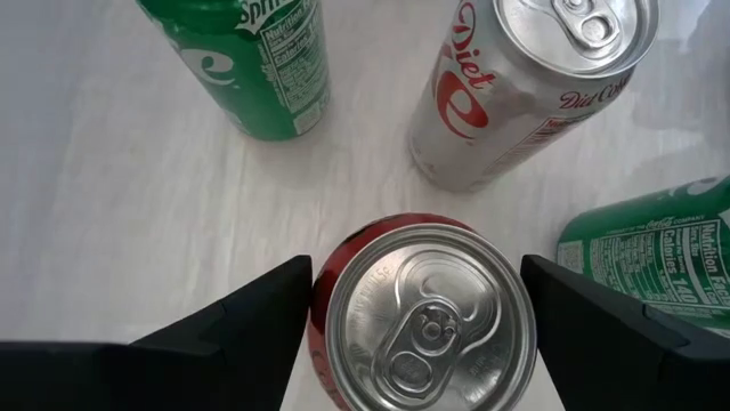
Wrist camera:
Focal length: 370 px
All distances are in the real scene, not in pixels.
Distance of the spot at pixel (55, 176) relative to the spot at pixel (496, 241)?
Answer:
26.5 centimetres
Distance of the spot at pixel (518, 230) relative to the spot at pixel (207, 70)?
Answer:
19.0 centimetres
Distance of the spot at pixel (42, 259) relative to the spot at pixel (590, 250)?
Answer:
30.2 centimetres
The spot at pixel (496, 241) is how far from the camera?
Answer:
22.6 centimetres
